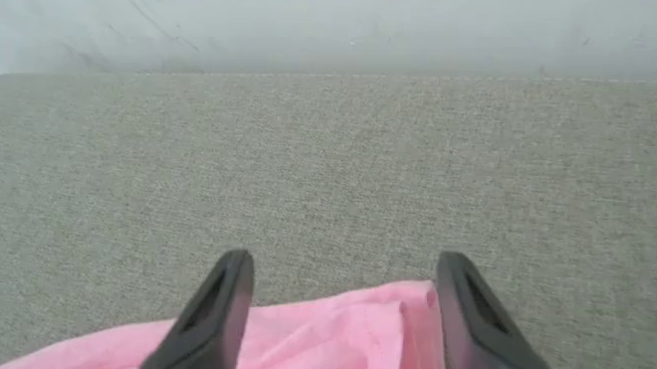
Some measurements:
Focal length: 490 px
Of pixel column 155, row 11 and pixel column 547, row 122, the more distant from the viewpoint is pixel column 155, row 11.
In the depth comparison of pixel column 49, row 367 and pixel column 379, row 70, the closer one is pixel column 49, row 367.
Pixel column 588, row 104 lies at roughly 9.4 inches from the camera.
Of pixel column 488, row 331 and pixel column 260, row 231, the one sitting further away is pixel column 260, row 231.
A straight line from pixel column 588, row 104 to pixel column 49, row 367 would be 11.1 inches long.
The actual distance between pixel column 379, row 70 and pixel column 155, row 11 is close to 8.2 inches.
Measured in 3D, the distance from pixel column 260, row 231 to pixel column 488, row 331 is 6.8 inches.
